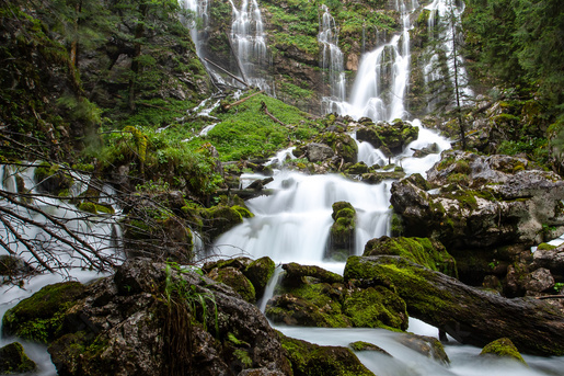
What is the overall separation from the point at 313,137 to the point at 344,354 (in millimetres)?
17094

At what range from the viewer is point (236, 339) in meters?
3.23

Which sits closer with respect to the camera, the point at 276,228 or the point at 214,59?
the point at 276,228

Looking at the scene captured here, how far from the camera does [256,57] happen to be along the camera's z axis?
89.4ft

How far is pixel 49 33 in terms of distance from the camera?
397 inches

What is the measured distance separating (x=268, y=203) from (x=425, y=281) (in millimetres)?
7800

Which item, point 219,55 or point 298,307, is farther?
point 219,55

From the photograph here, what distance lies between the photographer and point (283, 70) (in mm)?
27211

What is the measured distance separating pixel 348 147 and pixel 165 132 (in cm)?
759

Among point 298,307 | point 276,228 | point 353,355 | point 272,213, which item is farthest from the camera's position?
point 272,213

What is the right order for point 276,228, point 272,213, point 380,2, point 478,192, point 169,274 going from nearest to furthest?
1. point 169,274
2. point 478,192
3. point 276,228
4. point 272,213
5. point 380,2

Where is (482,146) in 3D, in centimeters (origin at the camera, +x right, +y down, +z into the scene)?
(768, -156, 1479)

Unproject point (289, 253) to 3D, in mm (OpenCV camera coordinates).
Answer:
(256, 1682, 10268)

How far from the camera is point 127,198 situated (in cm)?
346

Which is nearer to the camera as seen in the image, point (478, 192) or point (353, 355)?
point (353, 355)

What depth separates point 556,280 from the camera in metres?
6.85

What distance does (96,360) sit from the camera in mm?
2732

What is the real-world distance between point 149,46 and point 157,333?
18541 mm

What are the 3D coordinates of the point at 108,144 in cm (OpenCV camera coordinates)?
(-371, -94, 930)

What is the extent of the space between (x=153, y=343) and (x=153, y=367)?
6.0 inches

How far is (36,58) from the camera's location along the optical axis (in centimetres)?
993

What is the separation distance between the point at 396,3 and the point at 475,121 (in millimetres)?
18602

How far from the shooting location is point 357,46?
27.7 metres
